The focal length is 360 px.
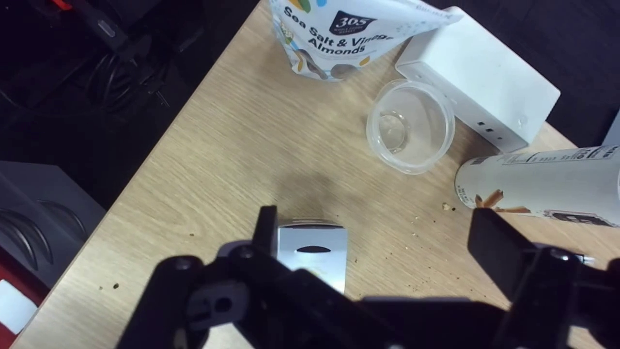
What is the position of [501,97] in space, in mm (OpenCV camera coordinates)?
(219, -90, 406)

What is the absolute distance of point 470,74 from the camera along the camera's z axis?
39.6 centimetres

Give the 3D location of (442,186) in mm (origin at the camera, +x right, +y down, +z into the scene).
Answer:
(171, 13, 456)

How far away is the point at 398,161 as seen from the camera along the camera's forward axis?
1.199 feet

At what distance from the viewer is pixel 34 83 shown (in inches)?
13.06

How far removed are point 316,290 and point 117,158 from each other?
1095 mm

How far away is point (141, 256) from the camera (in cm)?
37.5

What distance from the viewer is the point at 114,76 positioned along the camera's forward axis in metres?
0.380

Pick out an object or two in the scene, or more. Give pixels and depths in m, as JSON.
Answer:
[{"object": "table", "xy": [203, 159], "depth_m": 0.391}, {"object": "small box", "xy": [315, 251], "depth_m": 0.333}]

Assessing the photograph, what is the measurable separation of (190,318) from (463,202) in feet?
1.423

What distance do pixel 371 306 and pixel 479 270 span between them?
1.443 feet

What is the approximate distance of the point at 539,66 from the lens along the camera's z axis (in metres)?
1.471

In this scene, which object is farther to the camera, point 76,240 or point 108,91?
point 76,240

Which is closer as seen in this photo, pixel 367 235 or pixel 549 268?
pixel 549 268

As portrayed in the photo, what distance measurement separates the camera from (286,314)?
0.091 meters

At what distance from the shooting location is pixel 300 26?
30.8 cm

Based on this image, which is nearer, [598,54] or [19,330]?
[19,330]

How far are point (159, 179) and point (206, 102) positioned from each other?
0.097 meters
